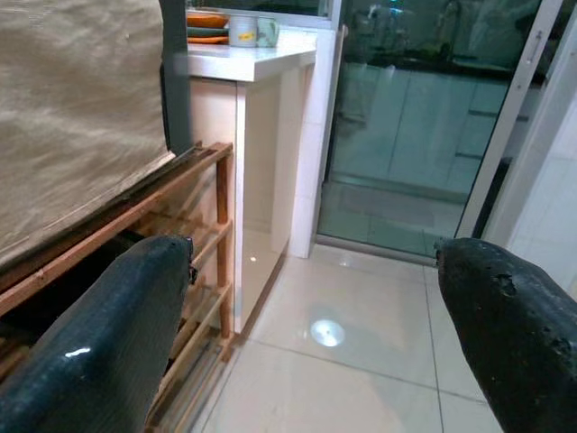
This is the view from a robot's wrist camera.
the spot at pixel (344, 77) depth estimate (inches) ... 47.3
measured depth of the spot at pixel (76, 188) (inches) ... 15.2
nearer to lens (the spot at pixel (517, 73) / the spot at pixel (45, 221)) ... spot at pixel (45, 221)
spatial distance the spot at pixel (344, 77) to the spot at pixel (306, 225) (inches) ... 20.2
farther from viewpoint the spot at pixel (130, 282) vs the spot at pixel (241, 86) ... spot at pixel (241, 86)
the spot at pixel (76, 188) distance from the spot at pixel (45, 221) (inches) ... 1.8
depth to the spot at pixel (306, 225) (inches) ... 50.4
